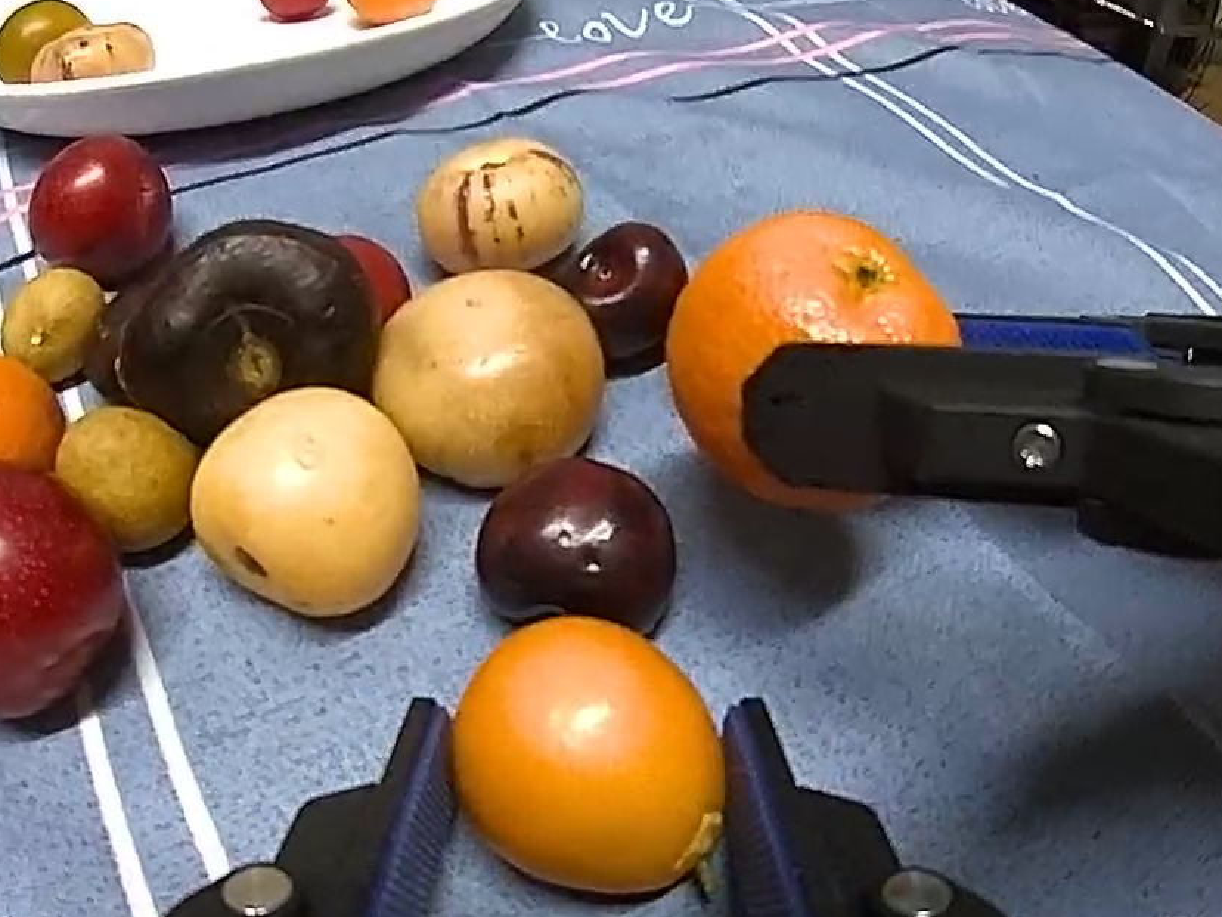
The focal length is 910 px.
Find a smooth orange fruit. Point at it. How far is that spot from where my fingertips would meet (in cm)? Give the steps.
Where the fingertips would meet: at (582, 724), depth ≈ 13.1 cm
Smooth orange fruit: at (585, 750), depth ≈ 10.9 cm
Ahead = object depth − fingertip depth = 10.9 − 13.1 = -2.2 cm
Right of the fingertips ≈ 0.0 cm
Down from the fingertips ≈ -0.2 cm
Total distance = √(ahead² + right² + down²) = √((-2.2)² + 0.0² + (-0.2)²) = 2.2 cm
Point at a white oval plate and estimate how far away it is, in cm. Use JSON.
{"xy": [230, 86], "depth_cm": 23.5}
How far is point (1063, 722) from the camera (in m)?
0.143
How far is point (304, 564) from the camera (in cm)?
13.6
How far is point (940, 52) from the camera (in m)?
0.348
